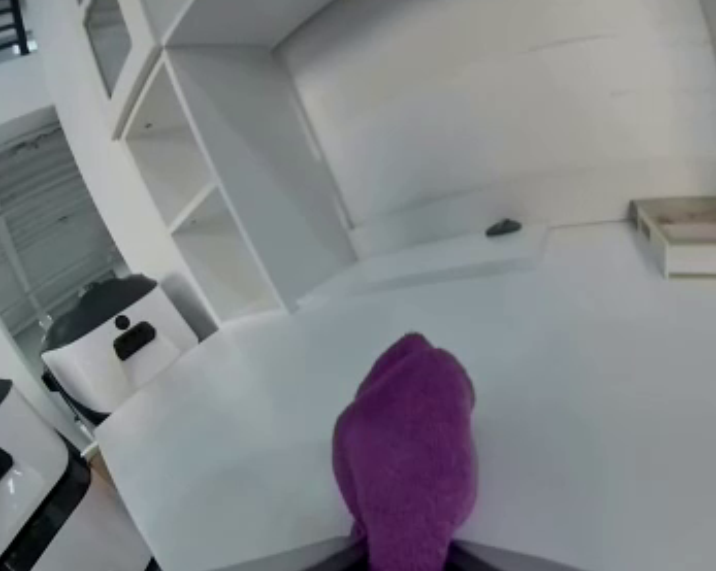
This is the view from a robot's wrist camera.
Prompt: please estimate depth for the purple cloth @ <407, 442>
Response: The purple cloth @ <407, 442> has a depth from the camera of 89 mm.

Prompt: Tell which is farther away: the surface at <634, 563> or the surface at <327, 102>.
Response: Of the surface at <634, 563> and the surface at <327, 102>, the camera is farther from the surface at <327, 102>.

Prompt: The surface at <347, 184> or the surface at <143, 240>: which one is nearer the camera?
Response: The surface at <347, 184> and the surface at <143, 240> differ in depth, and the closer of them is the surface at <347, 184>.

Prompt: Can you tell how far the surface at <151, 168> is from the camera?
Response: The distance between the lens and the surface at <151, 168> is 660 mm.

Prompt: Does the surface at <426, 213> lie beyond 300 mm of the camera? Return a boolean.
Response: True

